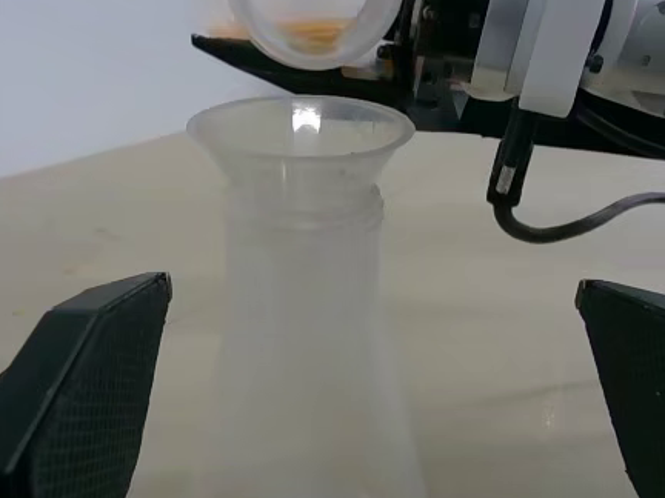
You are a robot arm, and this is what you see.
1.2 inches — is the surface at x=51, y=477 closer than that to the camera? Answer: no
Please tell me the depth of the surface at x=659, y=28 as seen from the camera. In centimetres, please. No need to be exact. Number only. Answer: 20
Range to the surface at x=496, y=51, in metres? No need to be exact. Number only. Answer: 0.19
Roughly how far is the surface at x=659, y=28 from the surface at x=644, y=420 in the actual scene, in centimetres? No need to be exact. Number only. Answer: 17
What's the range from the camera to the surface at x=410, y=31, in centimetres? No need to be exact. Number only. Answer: 21
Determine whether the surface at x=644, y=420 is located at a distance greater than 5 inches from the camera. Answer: no
